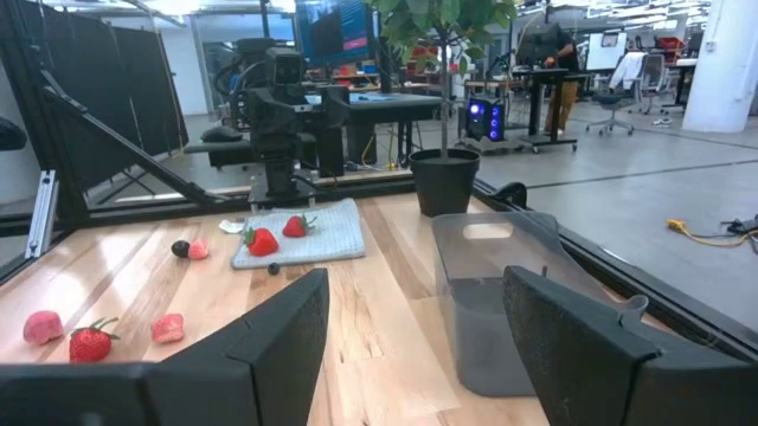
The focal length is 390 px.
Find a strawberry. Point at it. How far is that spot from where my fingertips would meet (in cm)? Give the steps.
Where the fingertips would meet: pixel (417, 280), depth ≈ 10.9 cm
Strawberry: pixel (262, 243), depth ≈ 51.7 cm
Ahead = object depth - fingertip depth = 51.7 - 10.9 = 40.8 cm
Right of the fingertips ≈ -16.8 cm
Down from the fingertips ≈ 2.0 cm
Straight-line distance = √(ahead² + right² + down²) = √(40.8² + (-16.8)² + 2.0²) = 44.2 cm
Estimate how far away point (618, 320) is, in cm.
7.2
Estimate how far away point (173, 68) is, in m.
4.182
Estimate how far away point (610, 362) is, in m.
0.064
